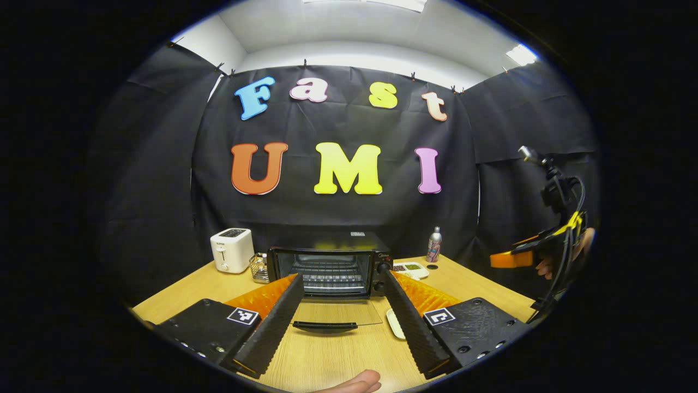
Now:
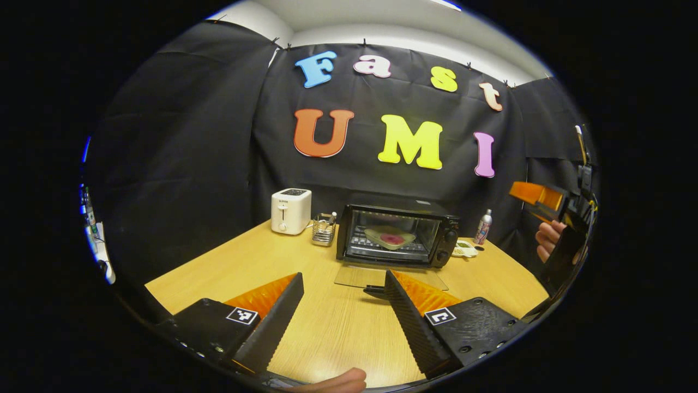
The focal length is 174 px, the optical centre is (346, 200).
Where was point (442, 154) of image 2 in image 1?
[381, 178]
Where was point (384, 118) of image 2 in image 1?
[318, 147]
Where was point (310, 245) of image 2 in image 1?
[252, 282]
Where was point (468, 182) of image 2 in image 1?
[413, 201]
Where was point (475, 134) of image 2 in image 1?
[417, 150]
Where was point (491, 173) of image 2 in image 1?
[437, 189]
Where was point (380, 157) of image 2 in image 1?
[317, 189]
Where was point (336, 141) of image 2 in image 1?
[271, 177]
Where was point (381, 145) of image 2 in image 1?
[317, 176]
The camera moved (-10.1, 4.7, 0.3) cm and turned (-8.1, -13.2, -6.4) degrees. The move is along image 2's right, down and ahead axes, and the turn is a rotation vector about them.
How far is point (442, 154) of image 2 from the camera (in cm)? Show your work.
Same point in image 1: (381, 178)
Lens distortion: too large to triangulate
Depth ≈ 72.0 cm
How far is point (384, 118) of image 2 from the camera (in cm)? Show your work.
Same point in image 1: (318, 147)
Lens distortion: too large to triangulate
Depth ≈ 72.5 cm
